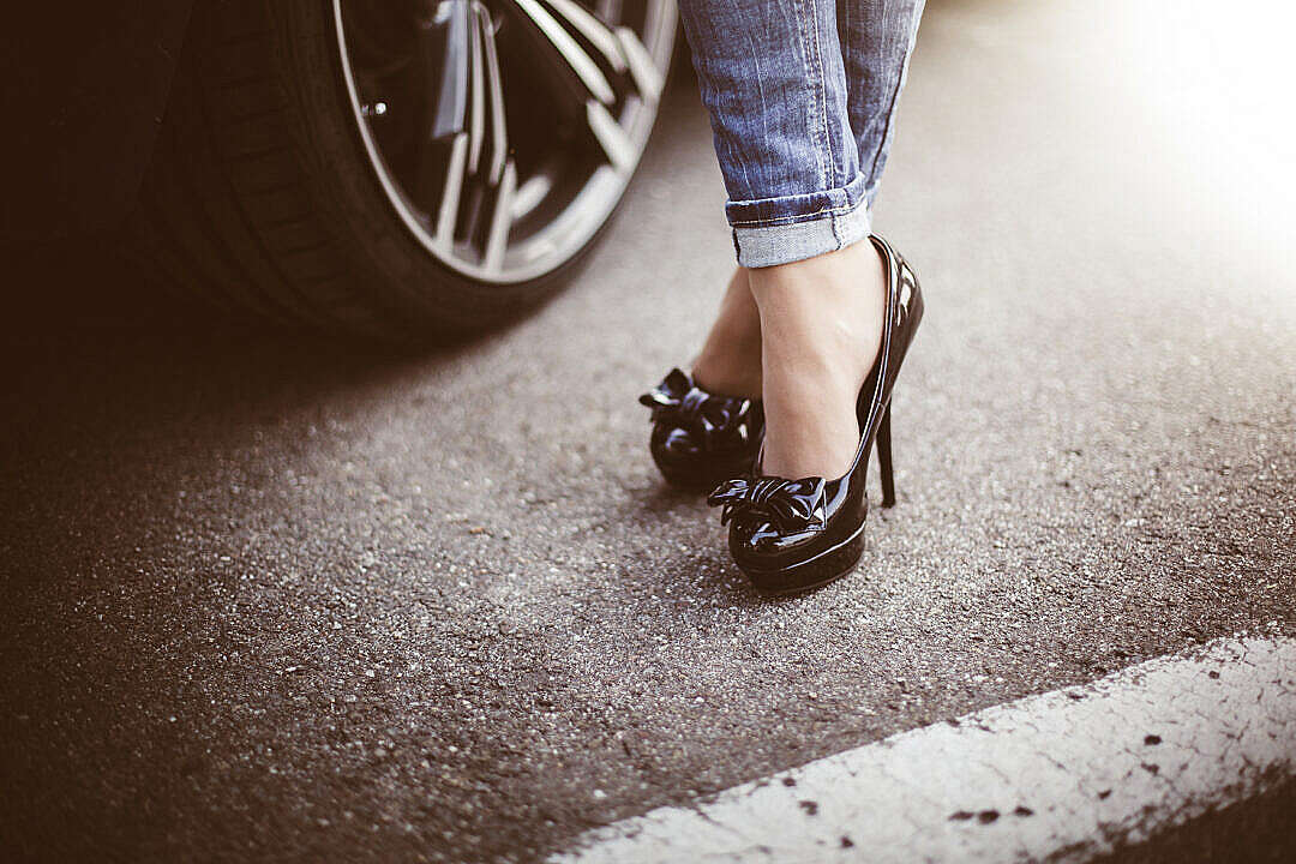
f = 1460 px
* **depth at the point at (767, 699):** 824 mm
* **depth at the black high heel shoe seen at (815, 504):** 879 mm
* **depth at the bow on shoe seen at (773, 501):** 882 mm
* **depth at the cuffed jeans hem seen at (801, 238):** 846 mm
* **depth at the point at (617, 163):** 1246 mm
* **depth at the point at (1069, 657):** 836 mm
